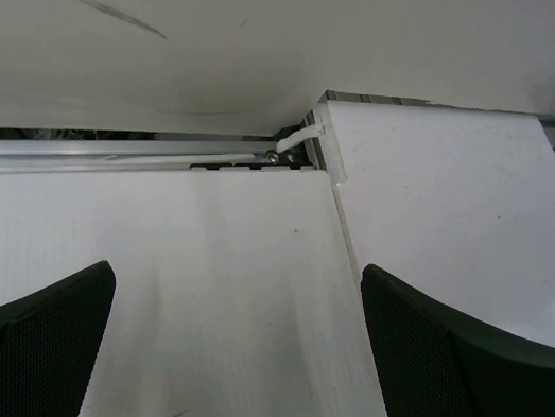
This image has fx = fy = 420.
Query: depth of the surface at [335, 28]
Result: around 0.249 m
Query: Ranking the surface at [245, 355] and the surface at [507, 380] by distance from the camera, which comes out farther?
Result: the surface at [245, 355]
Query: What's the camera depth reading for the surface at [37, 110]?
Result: around 0.250 m
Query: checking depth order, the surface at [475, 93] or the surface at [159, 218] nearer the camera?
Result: the surface at [159, 218]
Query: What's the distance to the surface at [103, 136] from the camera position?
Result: around 0.276 m
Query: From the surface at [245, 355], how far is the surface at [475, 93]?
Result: around 0.279 m
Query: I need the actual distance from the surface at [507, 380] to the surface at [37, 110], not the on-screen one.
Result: around 0.274 m
